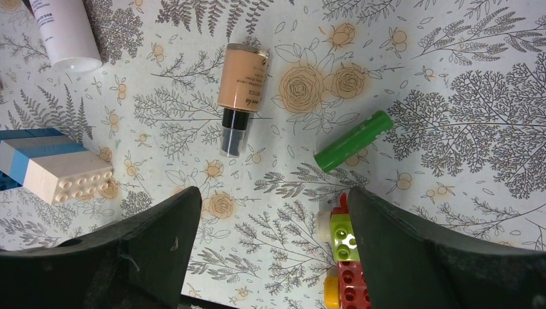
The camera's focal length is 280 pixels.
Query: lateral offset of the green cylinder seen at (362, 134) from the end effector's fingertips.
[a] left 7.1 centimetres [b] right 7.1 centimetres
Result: [b] right 7.1 centimetres
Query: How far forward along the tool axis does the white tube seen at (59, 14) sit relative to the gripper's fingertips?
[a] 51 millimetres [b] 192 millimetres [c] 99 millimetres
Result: [b] 192 millimetres
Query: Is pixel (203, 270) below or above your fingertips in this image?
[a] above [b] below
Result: [b] below
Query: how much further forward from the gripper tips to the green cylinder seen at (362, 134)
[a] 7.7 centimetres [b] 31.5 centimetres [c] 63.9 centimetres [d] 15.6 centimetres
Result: [a] 7.7 centimetres
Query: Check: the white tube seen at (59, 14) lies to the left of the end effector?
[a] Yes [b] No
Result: [a] Yes
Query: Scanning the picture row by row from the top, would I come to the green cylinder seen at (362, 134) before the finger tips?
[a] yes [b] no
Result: [a] yes
